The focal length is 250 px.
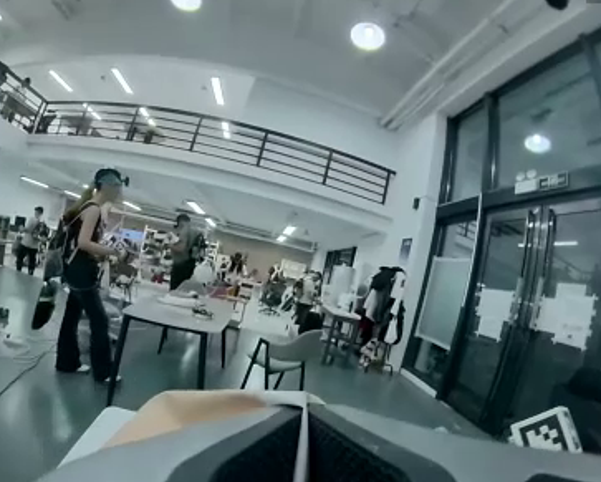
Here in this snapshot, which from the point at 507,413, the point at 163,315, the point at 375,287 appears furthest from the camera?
the point at 375,287

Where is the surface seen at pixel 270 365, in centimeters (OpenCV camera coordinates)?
(-22.7, 93.5, 173.0)

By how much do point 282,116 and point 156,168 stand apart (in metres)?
2.493

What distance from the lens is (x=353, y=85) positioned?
476.9 centimetres

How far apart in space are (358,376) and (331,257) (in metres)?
4.193

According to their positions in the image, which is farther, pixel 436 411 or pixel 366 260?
pixel 366 260

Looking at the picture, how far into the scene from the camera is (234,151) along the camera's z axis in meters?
4.318

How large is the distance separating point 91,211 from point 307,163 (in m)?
3.744

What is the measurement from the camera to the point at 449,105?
12.033 feet

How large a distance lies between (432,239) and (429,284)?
0.712 m

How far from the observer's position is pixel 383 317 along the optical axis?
11.066ft

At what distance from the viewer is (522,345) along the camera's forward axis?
1.841 m

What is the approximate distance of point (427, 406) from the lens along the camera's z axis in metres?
2.321

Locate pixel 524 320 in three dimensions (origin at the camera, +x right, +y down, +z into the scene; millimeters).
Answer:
(2226, 694, 1916)

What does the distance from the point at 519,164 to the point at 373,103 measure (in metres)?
3.178

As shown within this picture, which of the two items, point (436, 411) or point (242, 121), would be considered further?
point (242, 121)

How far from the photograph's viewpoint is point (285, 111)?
475.9cm

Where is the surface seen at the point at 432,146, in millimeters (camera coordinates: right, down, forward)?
(2170, -1620, 3877)

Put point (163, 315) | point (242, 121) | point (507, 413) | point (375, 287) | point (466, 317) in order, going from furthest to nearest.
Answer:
point (242, 121)
point (375, 287)
point (466, 317)
point (507, 413)
point (163, 315)

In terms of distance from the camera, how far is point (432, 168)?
3848 millimetres

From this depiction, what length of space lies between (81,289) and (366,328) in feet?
12.491

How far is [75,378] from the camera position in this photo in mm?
1344
